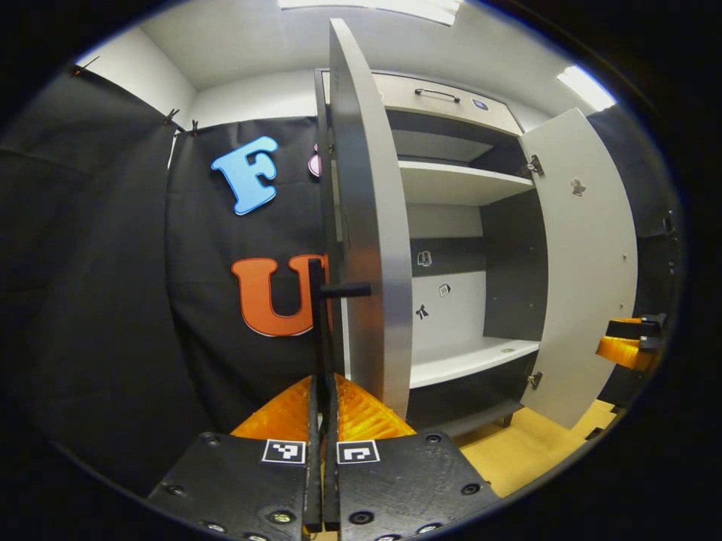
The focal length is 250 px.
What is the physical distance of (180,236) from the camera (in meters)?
0.58

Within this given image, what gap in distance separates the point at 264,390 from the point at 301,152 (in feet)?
2.88

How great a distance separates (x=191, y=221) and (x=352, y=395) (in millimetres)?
749

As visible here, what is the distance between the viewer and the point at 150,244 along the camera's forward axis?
0.49 m

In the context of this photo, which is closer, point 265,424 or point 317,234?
point 265,424

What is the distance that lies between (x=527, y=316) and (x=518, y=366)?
0.14m

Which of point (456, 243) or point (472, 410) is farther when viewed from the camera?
point (456, 243)

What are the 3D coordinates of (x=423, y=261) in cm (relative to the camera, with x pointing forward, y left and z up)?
(60.9, -16.2, 2.6)

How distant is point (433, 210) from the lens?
61.7 centimetres

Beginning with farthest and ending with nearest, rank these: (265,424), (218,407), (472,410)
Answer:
(218,407) → (472,410) → (265,424)

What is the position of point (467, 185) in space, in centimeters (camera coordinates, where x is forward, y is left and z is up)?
(42.0, -21.7, 19.1)

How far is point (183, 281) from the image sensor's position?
22.56 inches

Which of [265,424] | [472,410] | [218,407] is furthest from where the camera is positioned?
[218,407]

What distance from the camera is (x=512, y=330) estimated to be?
1.740 ft

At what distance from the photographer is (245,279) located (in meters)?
0.62

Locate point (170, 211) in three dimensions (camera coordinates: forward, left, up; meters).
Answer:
(0.569, 0.600, 0.223)

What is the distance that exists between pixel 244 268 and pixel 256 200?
23.9 centimetres

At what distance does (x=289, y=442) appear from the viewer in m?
0.06

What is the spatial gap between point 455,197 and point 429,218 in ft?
0.35

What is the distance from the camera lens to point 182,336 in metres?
0.56

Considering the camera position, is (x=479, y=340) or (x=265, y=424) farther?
(x=479, y=340)

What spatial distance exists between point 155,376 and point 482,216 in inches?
42.13

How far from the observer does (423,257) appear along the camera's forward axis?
0.61m
